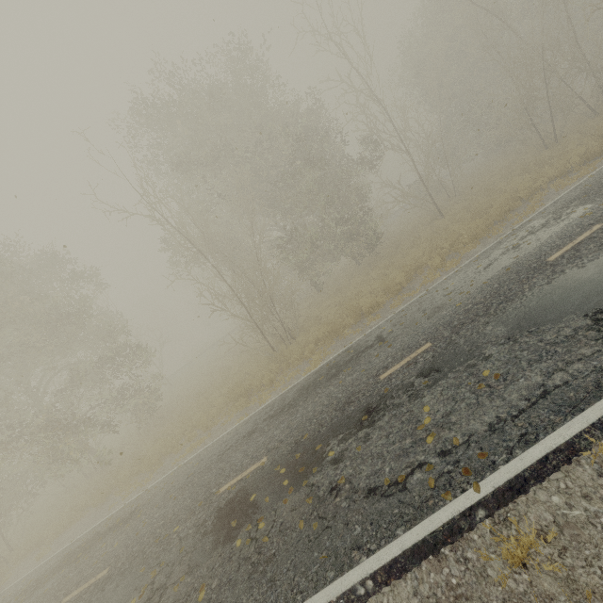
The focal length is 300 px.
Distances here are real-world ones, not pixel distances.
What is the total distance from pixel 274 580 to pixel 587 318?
659 centimetres

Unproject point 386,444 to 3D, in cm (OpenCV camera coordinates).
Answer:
(155, 260, 548)

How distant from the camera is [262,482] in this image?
6.79 m

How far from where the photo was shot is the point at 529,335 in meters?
5.59

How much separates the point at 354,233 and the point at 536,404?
16485mm

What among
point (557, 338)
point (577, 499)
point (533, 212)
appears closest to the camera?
point (577, 499)

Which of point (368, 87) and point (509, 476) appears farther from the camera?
point (368, 87)

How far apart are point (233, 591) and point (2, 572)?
16772 millimetres

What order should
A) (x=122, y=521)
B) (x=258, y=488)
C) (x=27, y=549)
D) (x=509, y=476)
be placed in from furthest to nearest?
(x=27, y=549) → (x=122, y=521) → (x=258, y=488) → (x=509, y=476)

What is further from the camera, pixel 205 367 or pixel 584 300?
pixel 205 367

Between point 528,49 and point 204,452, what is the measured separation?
24881 millimetres

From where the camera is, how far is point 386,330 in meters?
9.95

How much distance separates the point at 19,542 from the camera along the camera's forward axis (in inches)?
635

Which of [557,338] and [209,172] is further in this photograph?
[209,172]

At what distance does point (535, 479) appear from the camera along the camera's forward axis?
12.1 ft

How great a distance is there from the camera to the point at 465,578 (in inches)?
131

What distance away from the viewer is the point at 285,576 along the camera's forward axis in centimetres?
453

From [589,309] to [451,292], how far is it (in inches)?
157

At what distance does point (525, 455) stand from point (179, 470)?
10736 millimetres

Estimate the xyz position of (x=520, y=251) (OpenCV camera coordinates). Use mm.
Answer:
(6352, -1462, 8742)

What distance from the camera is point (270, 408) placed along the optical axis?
409 inches

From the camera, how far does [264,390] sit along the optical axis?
1309 centimetres
